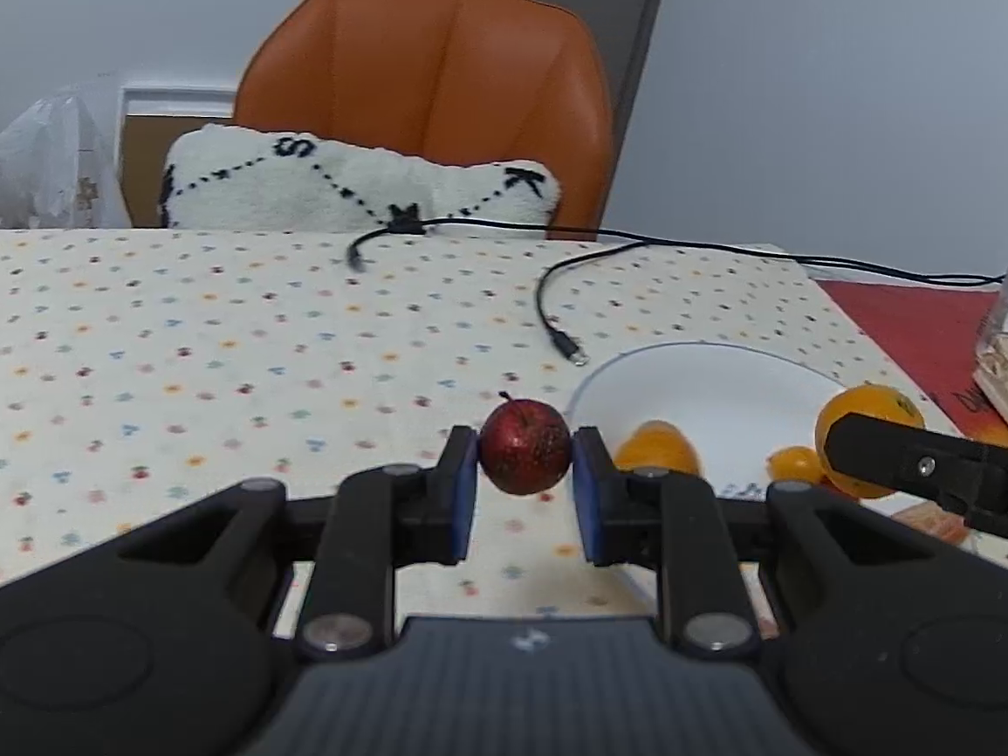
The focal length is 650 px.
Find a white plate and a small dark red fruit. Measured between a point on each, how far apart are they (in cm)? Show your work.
White plate: at (711, 395), depth ≈ 33.0 cm
Small dark red fruit: at (525, 445), depth ≈ 14.8 cm
Gap across the image ≈ 9.9 cm
Depth gap = 33.0 − 14.8 = 18.2 cm
Total distance = √(gap across the image² + depth gap²) = √(9.9² + 18.2²) = 20.7 cm
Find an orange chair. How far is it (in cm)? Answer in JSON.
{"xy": [432, 107], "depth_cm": 81.6}
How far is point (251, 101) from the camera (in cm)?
71.9
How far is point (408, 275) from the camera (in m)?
0.417
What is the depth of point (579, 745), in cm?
4.4
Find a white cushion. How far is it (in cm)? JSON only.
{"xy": [362, 182], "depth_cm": 71.2}
